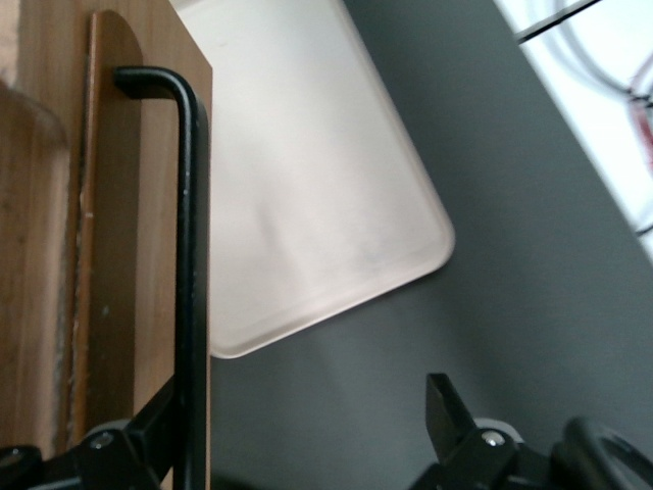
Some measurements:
> Depth estimate for the spot at pixel (405,74), please. No need to be exact. Spell it out.
four hundred two millimetres
> So how far is the spot at pixel (373,299) from the spot at pixel (458,305)? No need to be exact. Spell it out.
eighty-two millimetres
> Point to the handle. Not visible? Then just say 'null'.
(190,256)
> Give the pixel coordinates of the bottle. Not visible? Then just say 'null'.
null
